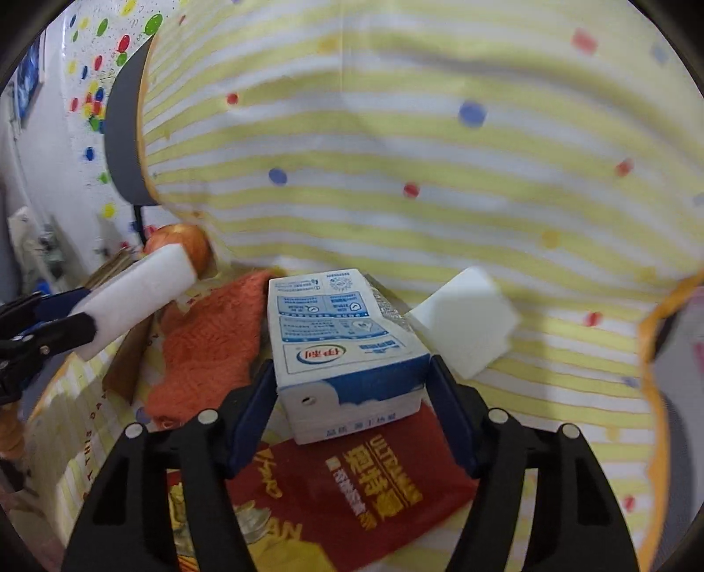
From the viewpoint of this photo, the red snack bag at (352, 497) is 10 cm away.
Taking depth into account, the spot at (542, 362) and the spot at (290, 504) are 19 cm apart.
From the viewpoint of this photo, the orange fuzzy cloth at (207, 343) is 17 cm away.
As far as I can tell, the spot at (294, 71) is 12 cm from the camera.
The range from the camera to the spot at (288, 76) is 12 cm.
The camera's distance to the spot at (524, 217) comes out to 13 cm.
